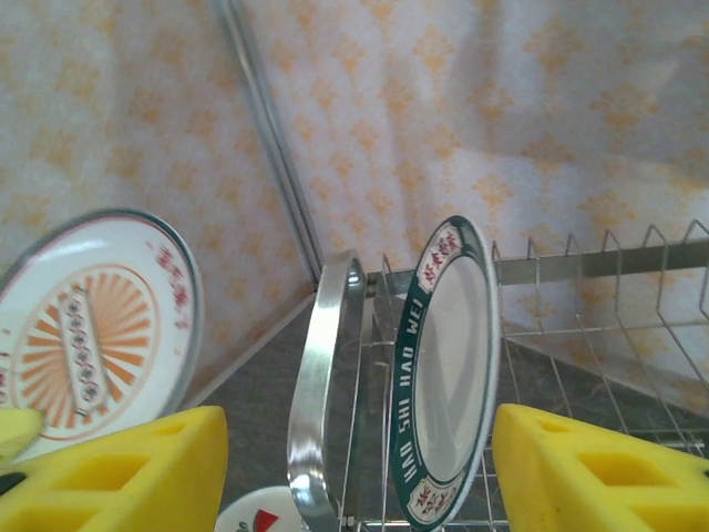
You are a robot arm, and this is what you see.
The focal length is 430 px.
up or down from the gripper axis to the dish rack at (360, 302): down
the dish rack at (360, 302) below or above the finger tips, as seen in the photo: above
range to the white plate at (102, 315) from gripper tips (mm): 257
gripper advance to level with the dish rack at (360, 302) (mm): 240
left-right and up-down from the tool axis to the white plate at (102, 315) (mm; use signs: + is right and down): (-171, 84)
